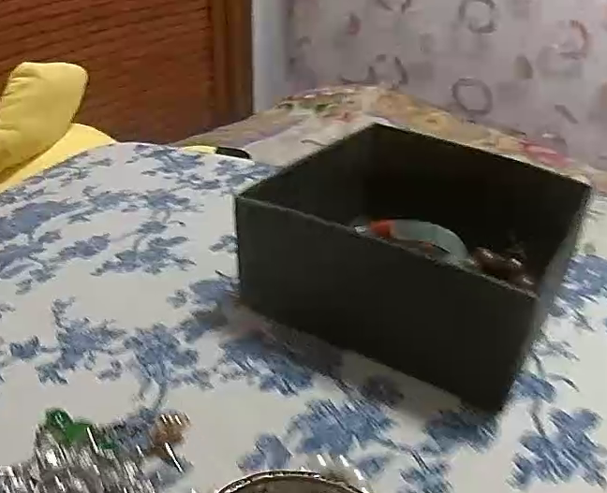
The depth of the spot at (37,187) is 41 centimetres.
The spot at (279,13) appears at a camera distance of 227 centimetres.
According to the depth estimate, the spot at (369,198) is 34 centimetres from the camera.
